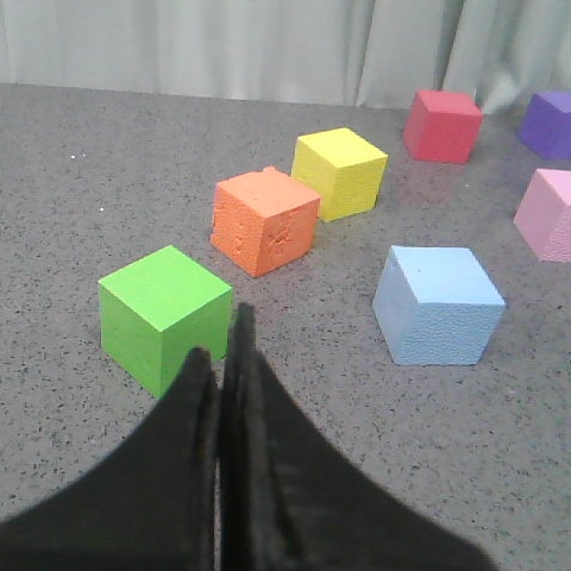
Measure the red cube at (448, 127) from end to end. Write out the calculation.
Real size ≈ 8.0 cm
Edges: (406, 123), (478, 130)
Size in pixels = sqrt((478 - 406)^2 + (130 - 123)^2) = 72 px
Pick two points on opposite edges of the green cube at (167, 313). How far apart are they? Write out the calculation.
Real size ≈ 9.0 cm
Edges: (107, 351), (221, 280)
Size in pixels = sqrt((221 - 107)^2 + (351 - 280)^2) = 134 px
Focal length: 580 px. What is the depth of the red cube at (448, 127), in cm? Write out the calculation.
Distance = focal length * real size / size in pixels = 580 * 8.0 / 72 = 64.4 cm
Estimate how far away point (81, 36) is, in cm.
71.1
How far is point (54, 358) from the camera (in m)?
0.388
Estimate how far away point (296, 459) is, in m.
0.078
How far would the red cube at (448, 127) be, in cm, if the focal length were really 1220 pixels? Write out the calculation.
Distance = focal length * real size / size in pixels = 1220 * 8.0 / 72 = 135.6 cm
